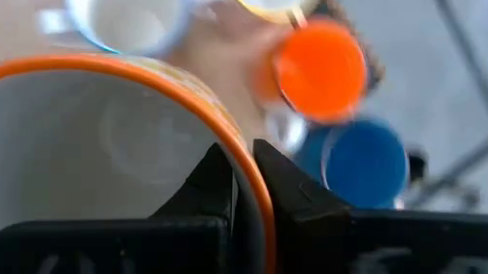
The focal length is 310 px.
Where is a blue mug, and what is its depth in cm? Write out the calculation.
Location: (352, 157)
Opposite edges: (312, 130), (404, 187)
Size in the image = sqrt((404 - 312)^2 + (187 - 130)^2) = 108 px
Actual size: about 10.1 cm
Distance from the camera = focal length * actual size / size in the image = 310 * 10.1 / 108 = 29.0 cm
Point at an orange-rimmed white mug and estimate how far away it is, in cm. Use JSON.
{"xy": [12, 157], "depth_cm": 10.8}
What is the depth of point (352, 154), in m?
0.314
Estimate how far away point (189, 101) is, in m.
0.068
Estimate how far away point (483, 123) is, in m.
1.421
